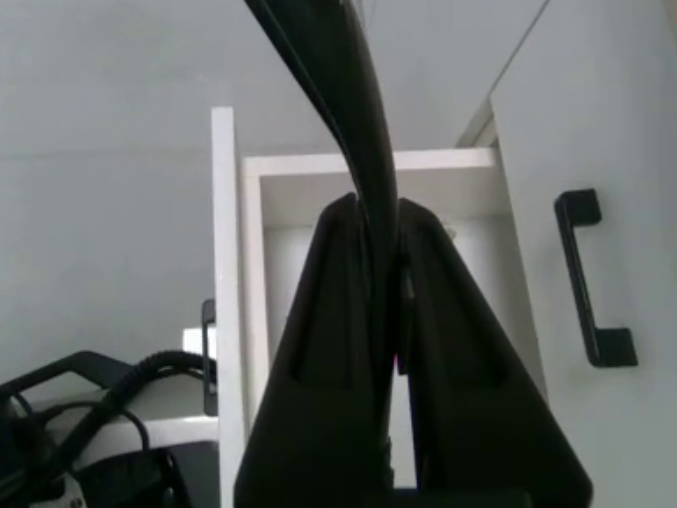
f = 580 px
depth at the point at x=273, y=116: 39.4 in
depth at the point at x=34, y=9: 41.3 in
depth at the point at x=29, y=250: 36.6 in
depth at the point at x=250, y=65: 40.4 in
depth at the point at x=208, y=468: 25.9 in
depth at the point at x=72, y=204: 37.5 in
